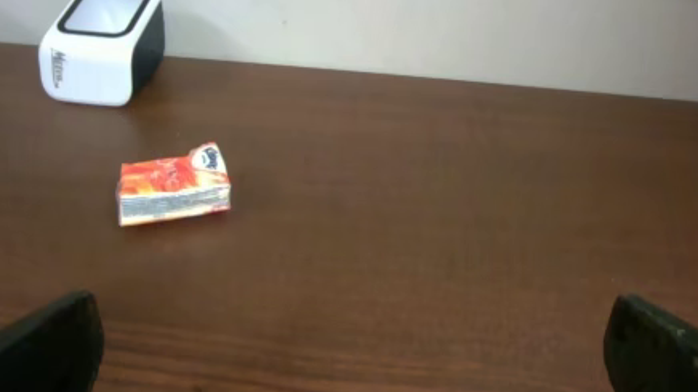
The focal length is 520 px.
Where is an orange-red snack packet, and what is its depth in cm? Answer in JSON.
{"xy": [172, 188], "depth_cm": 35.4}
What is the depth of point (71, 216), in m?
0.365
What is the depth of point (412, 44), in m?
0.620
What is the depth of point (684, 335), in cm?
7.5
